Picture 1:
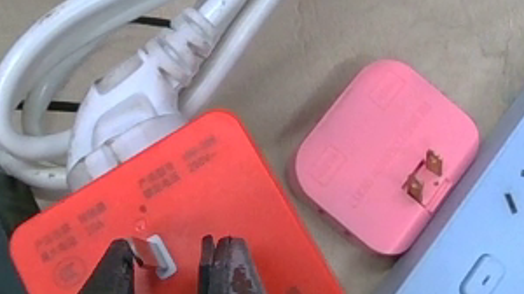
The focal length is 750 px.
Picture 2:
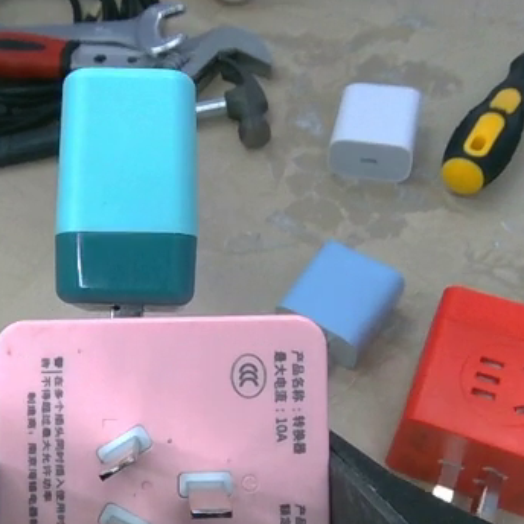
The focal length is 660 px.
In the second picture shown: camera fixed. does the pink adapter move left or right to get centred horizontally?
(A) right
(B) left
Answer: A
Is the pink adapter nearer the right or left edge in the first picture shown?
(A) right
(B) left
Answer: A
